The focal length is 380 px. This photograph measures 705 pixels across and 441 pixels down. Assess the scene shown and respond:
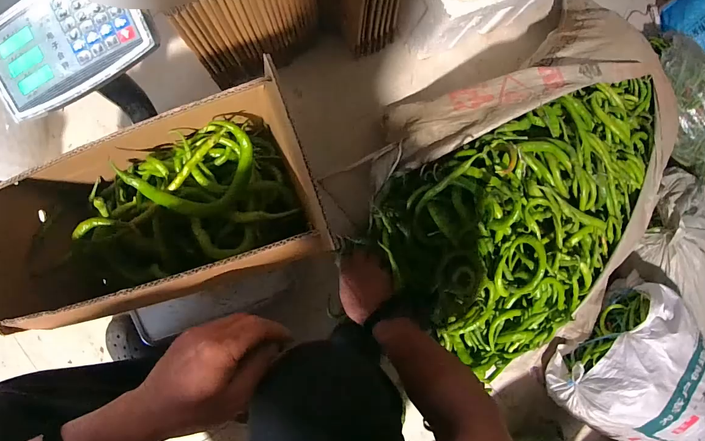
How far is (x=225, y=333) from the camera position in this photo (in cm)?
25.9

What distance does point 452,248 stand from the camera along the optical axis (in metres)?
0.618

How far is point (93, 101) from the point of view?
627 mm

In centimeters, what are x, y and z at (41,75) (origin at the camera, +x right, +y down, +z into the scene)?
(-38.1, -17.1, 32.0)

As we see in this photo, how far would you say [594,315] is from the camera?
74.6 centimetres

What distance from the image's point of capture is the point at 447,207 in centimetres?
65.9

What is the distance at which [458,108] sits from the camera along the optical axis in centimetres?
65.2

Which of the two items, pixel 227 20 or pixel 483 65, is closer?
pixel 227 20

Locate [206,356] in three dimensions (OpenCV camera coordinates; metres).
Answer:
(-0.099, 0.099, 0.241)

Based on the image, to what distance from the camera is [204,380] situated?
232 mm

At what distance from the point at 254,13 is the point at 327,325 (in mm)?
554

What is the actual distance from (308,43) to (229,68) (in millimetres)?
172

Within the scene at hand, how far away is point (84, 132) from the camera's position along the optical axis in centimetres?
63.2

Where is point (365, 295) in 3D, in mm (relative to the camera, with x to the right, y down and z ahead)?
(23, 125, 624)

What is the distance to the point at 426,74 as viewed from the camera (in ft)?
2.505

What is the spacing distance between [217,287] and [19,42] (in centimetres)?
47.9

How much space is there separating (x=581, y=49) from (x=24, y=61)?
0.950 metres

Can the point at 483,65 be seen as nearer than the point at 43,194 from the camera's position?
No

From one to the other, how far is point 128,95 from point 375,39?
0.476m

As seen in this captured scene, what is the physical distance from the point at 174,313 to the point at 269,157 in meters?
0.321
